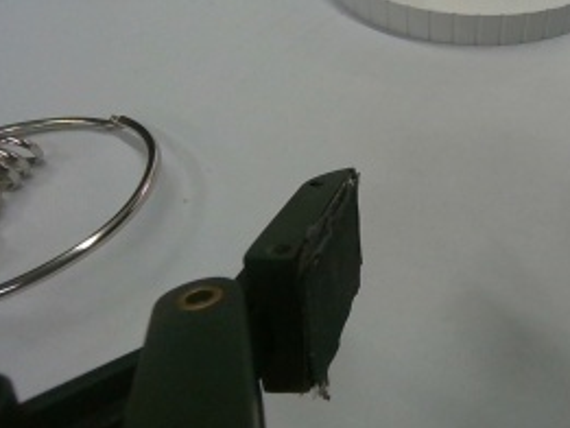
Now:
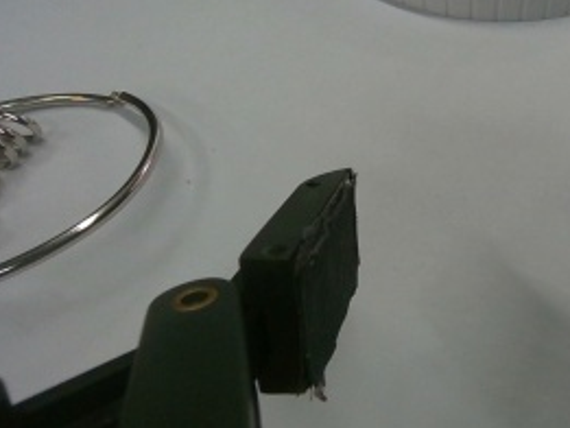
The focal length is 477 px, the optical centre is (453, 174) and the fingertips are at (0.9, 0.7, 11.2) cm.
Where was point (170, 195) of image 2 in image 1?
[168, 213]
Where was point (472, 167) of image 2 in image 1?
[462, 179]
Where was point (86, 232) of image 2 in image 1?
[87, 251]
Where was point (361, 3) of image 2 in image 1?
[349, 29]
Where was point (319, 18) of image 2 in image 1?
[310, 43]
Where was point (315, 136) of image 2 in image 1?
[307, 154]
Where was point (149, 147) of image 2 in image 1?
[148, 168]
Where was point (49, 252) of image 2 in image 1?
[51, 271]
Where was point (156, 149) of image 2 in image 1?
[154, 170]
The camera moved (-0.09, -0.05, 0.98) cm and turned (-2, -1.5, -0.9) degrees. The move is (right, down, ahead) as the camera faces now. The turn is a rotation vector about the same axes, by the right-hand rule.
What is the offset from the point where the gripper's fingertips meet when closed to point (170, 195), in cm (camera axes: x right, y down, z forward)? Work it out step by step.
Match in image 1: (168, 213)
Lens distortion: small
With the camera's turn undone = (168, 213) rotated by (2, 1.5, 0.9) degrees = (185, 192)
Parallax in x = 185 − 170 = 15 px
Pixels from centre = 185 − 453 = -268 px
Depth = (focal length × move right − pixels from centre × move ahead) / parallax = (477 × (-0.09) − (-268) × 0.98) / 15 = (-42.93 − (-262.64)) / 15 = 219.71 / 15 = 14.6 cm
Right of the camera = (x − centre x) × depth / focal length = (170 − 453) × 14.6 / 477 = -8.7 cm
Down from the camera = (y − centre y) × depth / focal length = (195 − 174) × 14.6 / 477 = 0.6 cm
From the fingertips = (right, down, depth) − fingertips = (-8.7, 0.6, 14.6) − (0.9, 0.7, 11.2) = (-9.6, -0.1, 3.4) cm
Would the fingertips close on that exact spot? no
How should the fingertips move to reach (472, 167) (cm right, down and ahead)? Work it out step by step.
Match in image 1: (462, 179)
Lens distortion: small
With the camera's turn undone = (462, 179) rotated by (2, 1.5, 0.9) degrees = (475, 163)
Parallax in y = 163 − 167 = -4 px, too small to triangulate
Estimated depth ≈ 15.7 cm
Right of the camera = (x − centre x) × depth / focal length = (472 − 453) × 15.7 / 477 = 0.6 cm
Down from the camera = (y − centre y) × depth / focal length = (167 − 174) × 15.7 / 477 = -0.2 cm
From the fingertips = (right, down, depth) − fingertips = (0.6, -0.2, 15.7) − (0.9, 0.7, 11.2) = (-0.3, -0.9, 4.5) cm
Would the fingertips close on that exact spot? no
